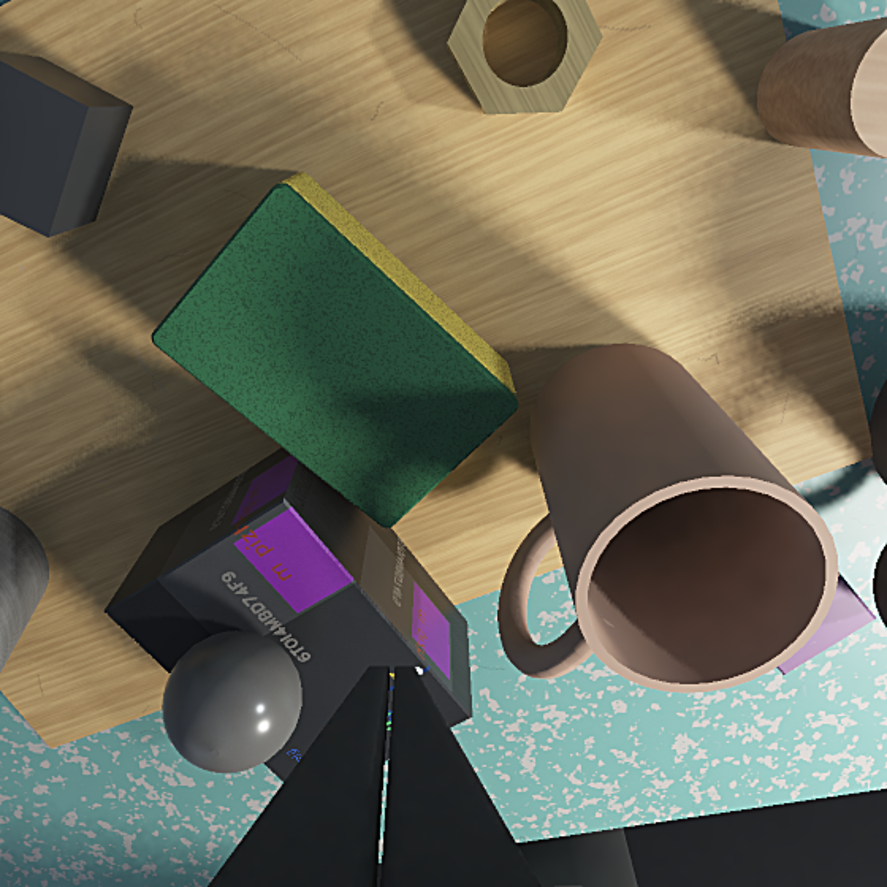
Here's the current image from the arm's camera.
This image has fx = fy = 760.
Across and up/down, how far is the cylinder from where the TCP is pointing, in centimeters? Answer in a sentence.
Move 11.1 cm right and 9.4 cm up to align with the cylinder.
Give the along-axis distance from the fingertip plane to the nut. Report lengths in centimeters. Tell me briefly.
13.9 cm forward.
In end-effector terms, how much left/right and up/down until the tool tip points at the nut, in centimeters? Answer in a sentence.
You'd go 4.3 cm right and 9.3 cm up.
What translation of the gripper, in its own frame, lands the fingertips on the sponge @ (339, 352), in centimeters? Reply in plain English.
2.1 cm left, 2.1 cm up and 11.8 cm forward in the hand's frame.
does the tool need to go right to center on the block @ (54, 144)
no
